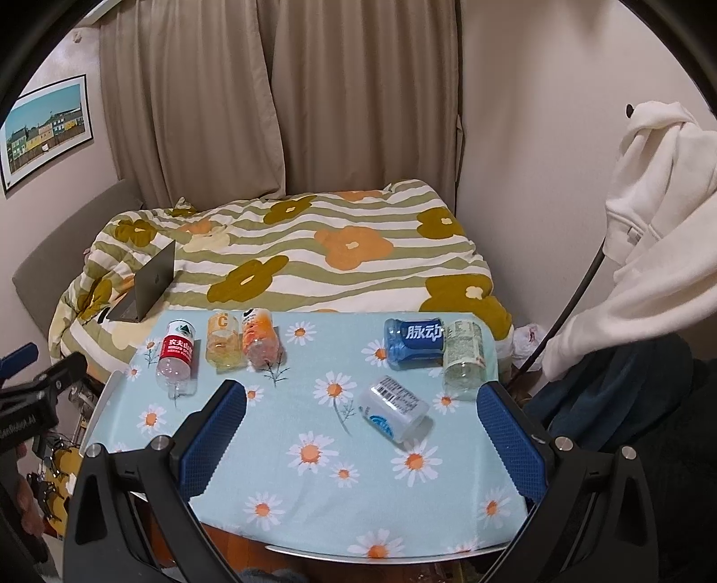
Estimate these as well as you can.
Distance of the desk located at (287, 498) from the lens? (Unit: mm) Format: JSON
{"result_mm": 272}

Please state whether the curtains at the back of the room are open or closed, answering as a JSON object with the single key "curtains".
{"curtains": "closed"}

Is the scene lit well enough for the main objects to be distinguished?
Yes, the scene is lit well enough for the main objects to be seen clearly.

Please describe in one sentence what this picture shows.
The picture shows a bedroom in which several plastic bottles lie on a table with a light blue daisy-patterned cover, in front of a bed with floral and striped bedding, with dark gripper jaws visible in the foreground.

